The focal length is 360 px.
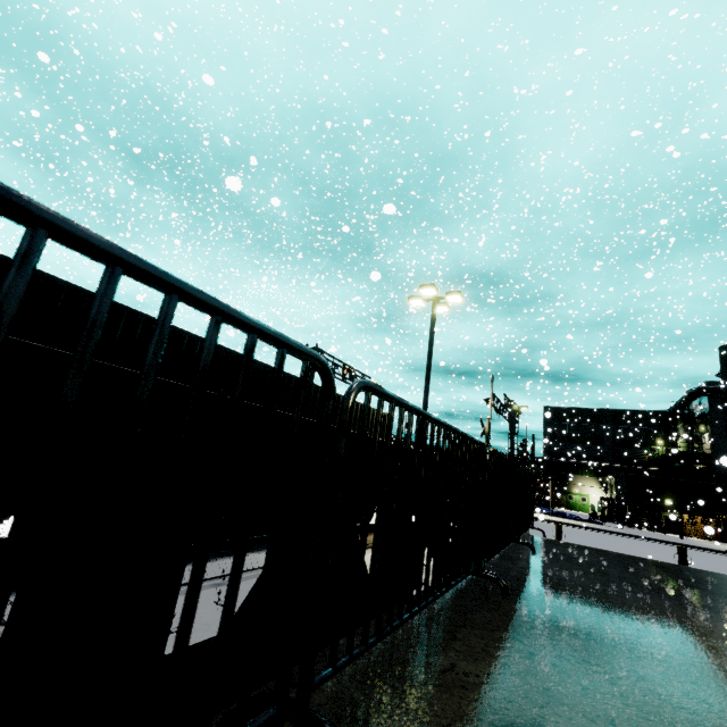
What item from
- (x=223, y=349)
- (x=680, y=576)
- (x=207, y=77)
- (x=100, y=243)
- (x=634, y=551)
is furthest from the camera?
(x=634, y=551)

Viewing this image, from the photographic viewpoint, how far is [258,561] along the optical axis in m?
7.44

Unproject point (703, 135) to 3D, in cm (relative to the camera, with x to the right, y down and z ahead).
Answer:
(1013, -678, 1082)

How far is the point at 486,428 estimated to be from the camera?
57.8ft

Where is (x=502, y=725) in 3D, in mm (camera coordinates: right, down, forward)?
(433, 1125, 1130)

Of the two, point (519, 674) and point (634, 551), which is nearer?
point (519, 674)

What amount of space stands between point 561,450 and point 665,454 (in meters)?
16.1

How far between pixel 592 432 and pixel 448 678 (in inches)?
2490

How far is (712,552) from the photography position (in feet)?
76.9

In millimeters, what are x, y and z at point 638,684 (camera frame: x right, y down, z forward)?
(1143, 1331, 1508)

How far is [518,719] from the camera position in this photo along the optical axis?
117cm

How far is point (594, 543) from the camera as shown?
65.7 feet

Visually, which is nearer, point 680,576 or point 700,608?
point 700,608

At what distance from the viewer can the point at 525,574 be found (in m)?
3.13

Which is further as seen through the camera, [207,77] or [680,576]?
[207,77]

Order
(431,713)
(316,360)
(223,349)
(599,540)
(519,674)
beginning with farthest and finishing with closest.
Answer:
(599,540)
(223,349)
(519,674)
(431,713)
(316,360)

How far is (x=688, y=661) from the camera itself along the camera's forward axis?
181 centimetres

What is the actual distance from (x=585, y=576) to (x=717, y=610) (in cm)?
89

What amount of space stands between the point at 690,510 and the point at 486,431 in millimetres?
32481

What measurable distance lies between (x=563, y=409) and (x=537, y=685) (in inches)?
2498

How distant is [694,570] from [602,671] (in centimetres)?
456

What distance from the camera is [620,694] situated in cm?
141

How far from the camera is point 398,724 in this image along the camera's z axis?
42.1 inches
